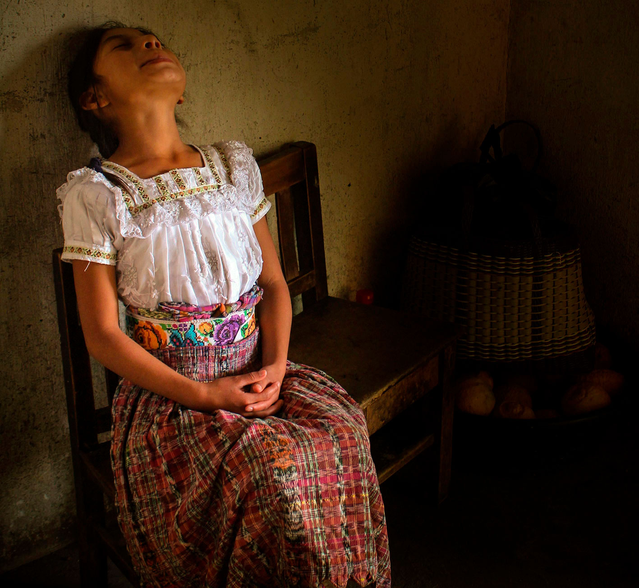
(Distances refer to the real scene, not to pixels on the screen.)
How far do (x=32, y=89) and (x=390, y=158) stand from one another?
130 cm

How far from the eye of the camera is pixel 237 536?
3.62 ft

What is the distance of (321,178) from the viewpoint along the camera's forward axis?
6.79 feet

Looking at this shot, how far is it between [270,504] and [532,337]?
1.38 meters

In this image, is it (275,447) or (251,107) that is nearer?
(275,447)

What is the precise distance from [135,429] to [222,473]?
0.22m

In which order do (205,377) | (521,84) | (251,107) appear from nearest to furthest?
(205,377), (251,107), (521,84)

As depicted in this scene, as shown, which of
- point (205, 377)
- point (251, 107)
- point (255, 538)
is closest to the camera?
point (255, 538)

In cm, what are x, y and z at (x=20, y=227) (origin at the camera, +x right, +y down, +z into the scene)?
(-69, -15, 143)

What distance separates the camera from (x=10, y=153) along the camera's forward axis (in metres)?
1.37

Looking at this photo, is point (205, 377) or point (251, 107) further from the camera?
point (251, 107)

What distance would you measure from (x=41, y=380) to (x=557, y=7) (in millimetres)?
2302

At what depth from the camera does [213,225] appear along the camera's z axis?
133 centimetres

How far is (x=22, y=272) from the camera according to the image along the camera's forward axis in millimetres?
1465

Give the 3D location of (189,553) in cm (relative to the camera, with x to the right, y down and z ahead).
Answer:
(-24, 48, 116)

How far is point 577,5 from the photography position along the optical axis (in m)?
2.39

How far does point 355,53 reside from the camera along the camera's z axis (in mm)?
2062

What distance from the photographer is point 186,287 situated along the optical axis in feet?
4.25

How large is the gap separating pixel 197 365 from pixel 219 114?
77 centimetres

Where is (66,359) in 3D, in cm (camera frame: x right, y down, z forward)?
(-56, 14, 138)

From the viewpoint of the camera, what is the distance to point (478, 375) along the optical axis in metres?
2.15

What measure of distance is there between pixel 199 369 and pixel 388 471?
0.64 metres

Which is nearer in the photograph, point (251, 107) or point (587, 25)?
point (251, 107)
